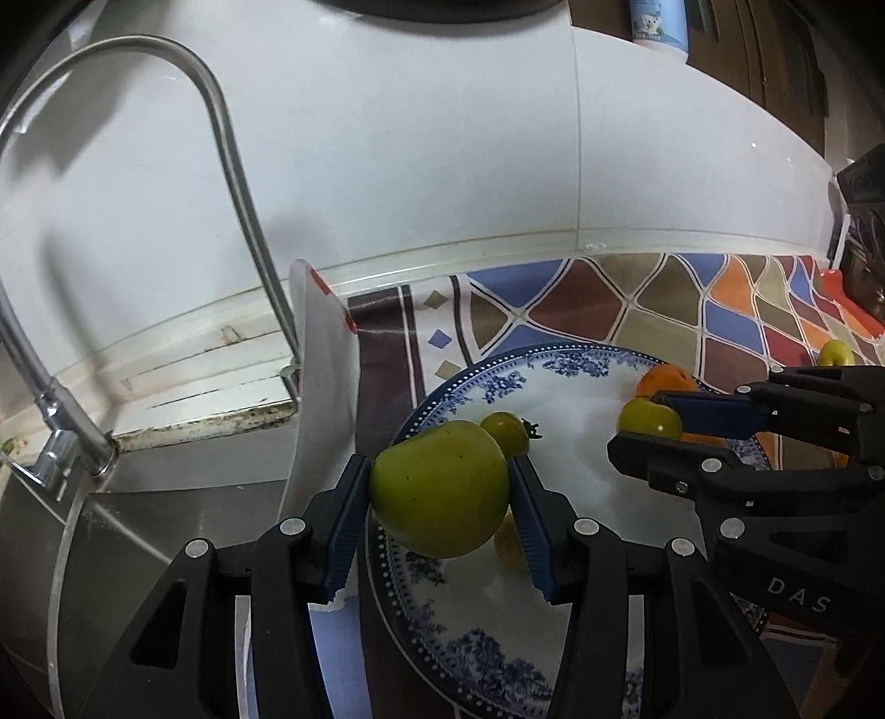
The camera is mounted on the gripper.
- width of the green apple at (440, 487)? (in inches)
- I'd say 1.8 inches.
- Q: distance between the green apple at (440, 487) and the curved faucet at (233, 166)? (in inches)
- Looks like 6.1 inches.
